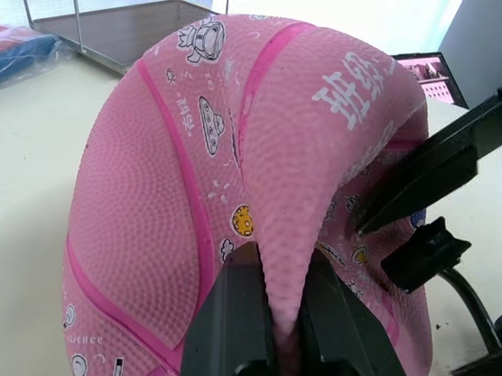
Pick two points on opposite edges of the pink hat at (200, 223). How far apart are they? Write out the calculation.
True size ≈ 14.0 cm
Edges: (68, 226), (423, 219)
Size in the image = √((423 − 68)² + (226 − 219)²) = 355 px
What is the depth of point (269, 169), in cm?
7.1
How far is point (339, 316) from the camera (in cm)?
6.2
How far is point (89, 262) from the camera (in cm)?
11.3
